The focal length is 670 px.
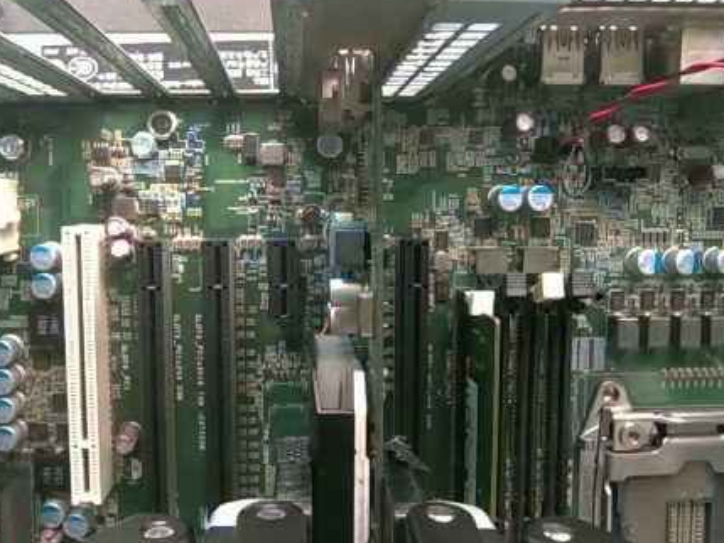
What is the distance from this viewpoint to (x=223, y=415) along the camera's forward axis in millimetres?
214

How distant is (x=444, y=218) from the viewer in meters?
0.22

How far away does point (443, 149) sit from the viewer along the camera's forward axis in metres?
0.21

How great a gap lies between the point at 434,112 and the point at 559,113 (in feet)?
0.13

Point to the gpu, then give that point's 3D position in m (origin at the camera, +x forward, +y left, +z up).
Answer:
(340, 474), at (0.135, 0.005, -0.041)

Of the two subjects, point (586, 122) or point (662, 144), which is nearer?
point (586, 122)

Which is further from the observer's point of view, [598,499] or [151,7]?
[598,499]

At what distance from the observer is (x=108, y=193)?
0.20 meters

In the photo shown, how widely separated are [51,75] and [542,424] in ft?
0.60

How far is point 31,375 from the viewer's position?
0.677ft

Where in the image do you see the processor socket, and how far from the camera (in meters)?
(686, 474), 0.232 meters

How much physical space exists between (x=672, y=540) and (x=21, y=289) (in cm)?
23.2

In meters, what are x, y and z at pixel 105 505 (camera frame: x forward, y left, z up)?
(0.213, 0.084, -0.077)

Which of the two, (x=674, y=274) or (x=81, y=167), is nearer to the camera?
(x=81, y=167)

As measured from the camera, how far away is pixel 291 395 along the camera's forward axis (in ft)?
0.71

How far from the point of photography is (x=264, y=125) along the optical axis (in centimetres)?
20.8

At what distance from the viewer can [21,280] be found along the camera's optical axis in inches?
8.01

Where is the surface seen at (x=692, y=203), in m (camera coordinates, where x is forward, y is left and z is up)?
(0.224, -0.108, 0.022)

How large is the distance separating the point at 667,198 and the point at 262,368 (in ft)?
0.47
